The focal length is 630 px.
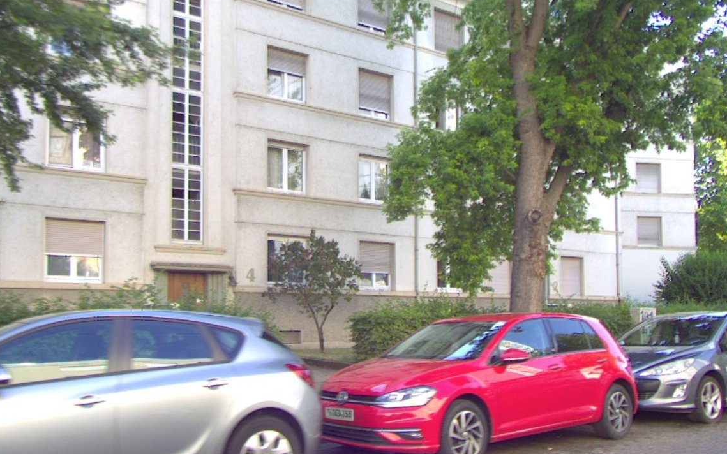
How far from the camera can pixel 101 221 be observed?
17058 millimetres

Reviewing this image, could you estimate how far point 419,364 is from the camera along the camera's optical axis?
626cm

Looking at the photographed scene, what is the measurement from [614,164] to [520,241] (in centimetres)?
288

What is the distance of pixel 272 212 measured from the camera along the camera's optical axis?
2038 centimetres

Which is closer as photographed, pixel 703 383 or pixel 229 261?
pixel 703 383

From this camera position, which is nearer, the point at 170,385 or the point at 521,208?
the point at 170,385

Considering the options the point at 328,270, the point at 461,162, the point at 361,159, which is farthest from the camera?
the point at 361,159

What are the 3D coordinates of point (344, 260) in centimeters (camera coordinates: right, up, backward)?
(-57, -92, -1802)

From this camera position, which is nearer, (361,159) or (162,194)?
(162,194)

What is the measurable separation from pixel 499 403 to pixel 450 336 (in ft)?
6.07

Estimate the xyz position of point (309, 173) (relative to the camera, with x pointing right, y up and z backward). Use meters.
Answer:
(-1.88, 1.73, -21.46)

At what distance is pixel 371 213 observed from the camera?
75.1ft

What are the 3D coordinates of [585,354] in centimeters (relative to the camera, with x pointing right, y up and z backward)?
(250, -141, -742)

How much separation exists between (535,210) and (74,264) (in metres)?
12.0

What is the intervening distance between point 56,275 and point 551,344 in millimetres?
13878

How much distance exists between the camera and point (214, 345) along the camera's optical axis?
15.4 ft

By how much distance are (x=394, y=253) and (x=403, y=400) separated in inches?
696

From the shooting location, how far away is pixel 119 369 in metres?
4.18

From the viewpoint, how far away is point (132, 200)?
691 inches

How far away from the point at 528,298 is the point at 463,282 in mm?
2420

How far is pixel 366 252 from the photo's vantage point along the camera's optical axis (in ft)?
74.9

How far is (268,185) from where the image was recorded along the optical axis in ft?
67.8

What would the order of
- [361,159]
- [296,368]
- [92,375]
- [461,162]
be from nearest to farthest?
[92,375] < [296,368] < [461,162] < [361,159]
